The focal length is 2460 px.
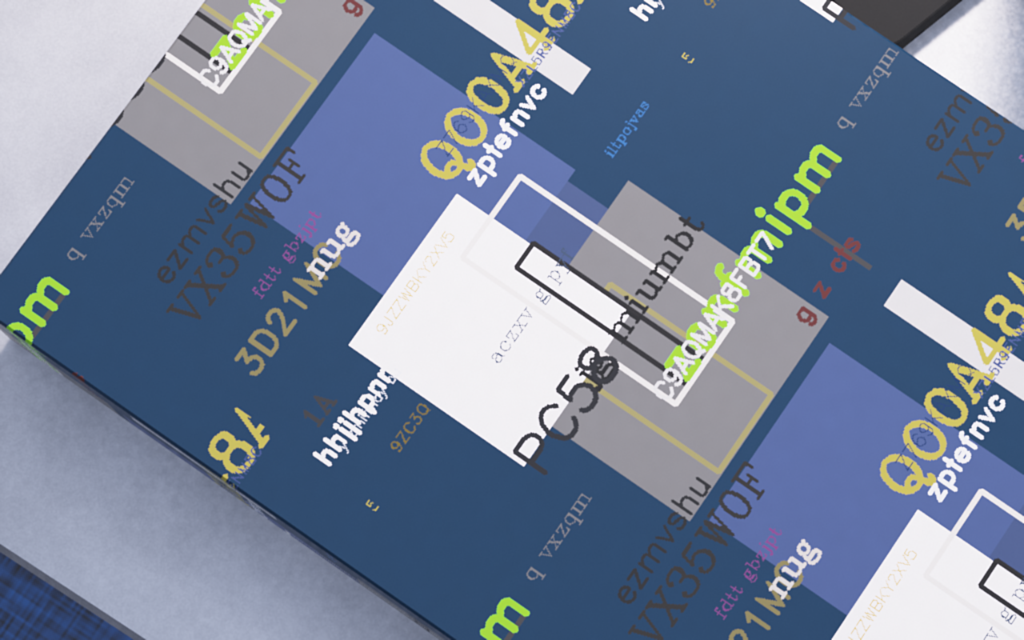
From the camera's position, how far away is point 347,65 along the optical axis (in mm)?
673

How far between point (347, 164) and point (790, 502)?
0.150m

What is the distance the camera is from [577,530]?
653 mm

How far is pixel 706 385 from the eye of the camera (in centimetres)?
66.1

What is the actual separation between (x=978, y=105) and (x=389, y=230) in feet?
0.542

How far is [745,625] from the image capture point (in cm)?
65.1

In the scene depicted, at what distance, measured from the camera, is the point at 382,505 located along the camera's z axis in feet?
2.142

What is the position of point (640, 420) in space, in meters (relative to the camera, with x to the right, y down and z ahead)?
(0.034, 0.027, 0.659)

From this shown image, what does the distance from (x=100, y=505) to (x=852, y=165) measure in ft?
0.766

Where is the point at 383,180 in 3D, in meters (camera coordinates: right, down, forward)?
(-0.035, -0.038, 0.668)

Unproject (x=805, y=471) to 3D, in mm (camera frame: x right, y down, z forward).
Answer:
(78, 41, 658)

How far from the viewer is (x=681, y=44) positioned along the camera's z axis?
2.220 ft

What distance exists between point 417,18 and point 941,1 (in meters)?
0.162

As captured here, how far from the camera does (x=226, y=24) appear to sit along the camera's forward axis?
674 millimetres

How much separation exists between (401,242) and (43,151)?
4.90 inches

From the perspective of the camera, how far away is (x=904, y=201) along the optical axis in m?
0.671

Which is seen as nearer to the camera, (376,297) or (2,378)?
(376,297)

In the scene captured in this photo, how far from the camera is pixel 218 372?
65.8 centimetres

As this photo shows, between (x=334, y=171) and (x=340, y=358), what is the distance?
51mm

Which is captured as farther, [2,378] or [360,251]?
[2,378]
